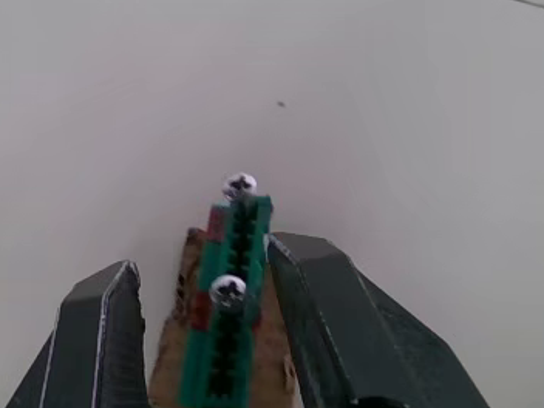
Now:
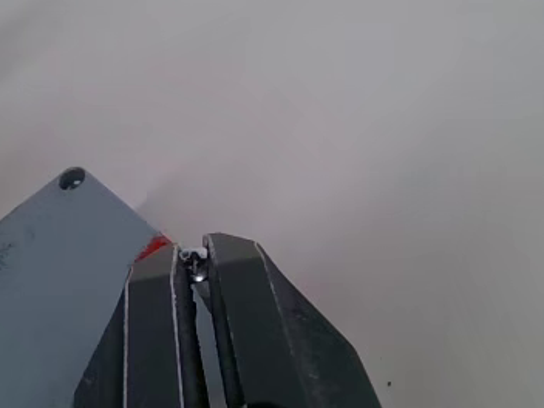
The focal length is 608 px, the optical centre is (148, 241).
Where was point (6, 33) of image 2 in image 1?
out of view
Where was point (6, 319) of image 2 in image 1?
out of view
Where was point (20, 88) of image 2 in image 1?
out of view
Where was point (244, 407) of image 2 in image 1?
on the gripper
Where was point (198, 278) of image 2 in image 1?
on the gripper
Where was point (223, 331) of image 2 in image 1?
on the gripper
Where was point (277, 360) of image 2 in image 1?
on the gripper
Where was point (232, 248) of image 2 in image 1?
on the gripper
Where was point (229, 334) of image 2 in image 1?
on the gripper
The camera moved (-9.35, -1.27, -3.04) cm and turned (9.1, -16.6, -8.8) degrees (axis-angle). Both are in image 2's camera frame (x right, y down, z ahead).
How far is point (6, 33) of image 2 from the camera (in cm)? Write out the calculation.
Same point in image 1: out of view, so can't triangulate
Estimated depth ~ 33.2 cm
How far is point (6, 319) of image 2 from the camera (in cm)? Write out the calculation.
Same point in image 1: out of view, so can't triangulate
Estimated depth ~ 13.5 cm
